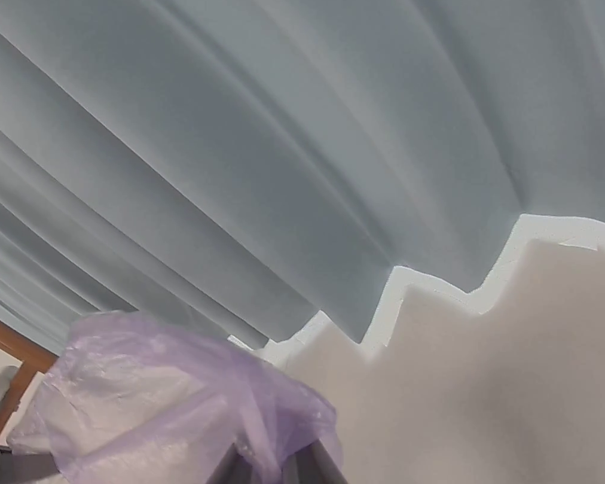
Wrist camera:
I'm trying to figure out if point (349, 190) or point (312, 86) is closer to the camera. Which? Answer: point (312, 86)
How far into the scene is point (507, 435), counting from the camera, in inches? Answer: 10.2
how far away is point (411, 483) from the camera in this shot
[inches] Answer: 11.4
